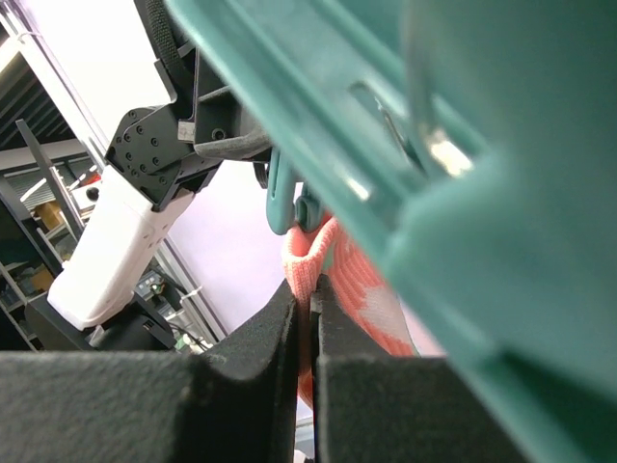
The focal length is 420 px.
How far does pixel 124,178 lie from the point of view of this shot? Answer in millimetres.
approx. 315mm
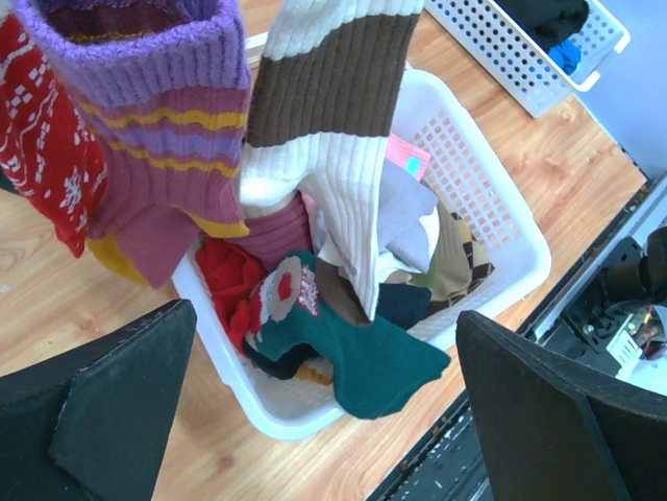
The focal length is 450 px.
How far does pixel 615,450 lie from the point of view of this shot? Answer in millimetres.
approx. 66mm
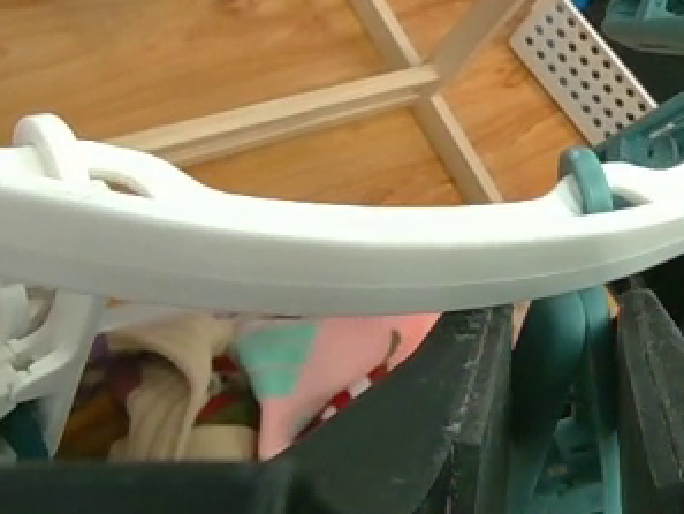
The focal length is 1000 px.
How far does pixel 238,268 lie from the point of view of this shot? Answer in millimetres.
approx. 106mm
